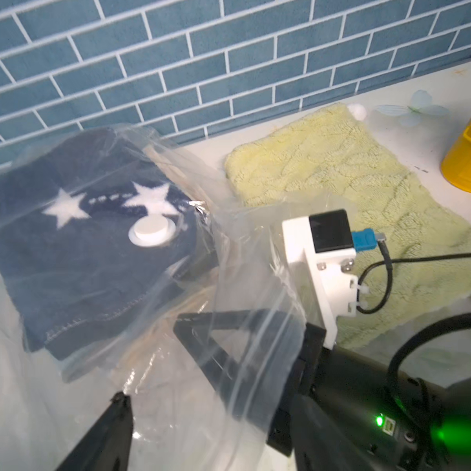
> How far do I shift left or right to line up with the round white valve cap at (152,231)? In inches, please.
2.6 inches left
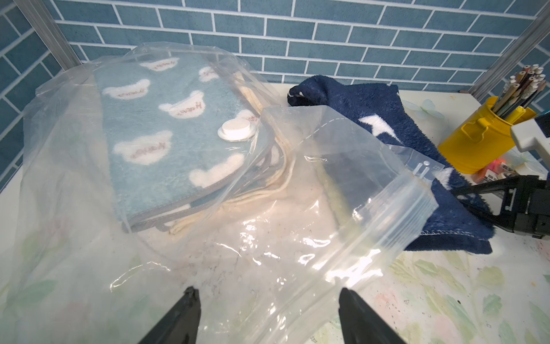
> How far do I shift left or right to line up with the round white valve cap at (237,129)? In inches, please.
1.8 inches left
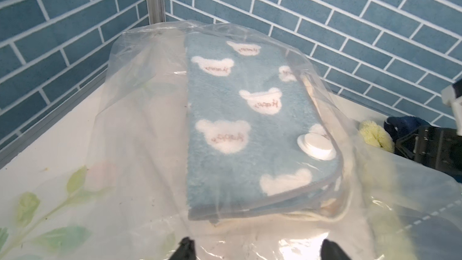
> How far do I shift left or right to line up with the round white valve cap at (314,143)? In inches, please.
3.3 inches right
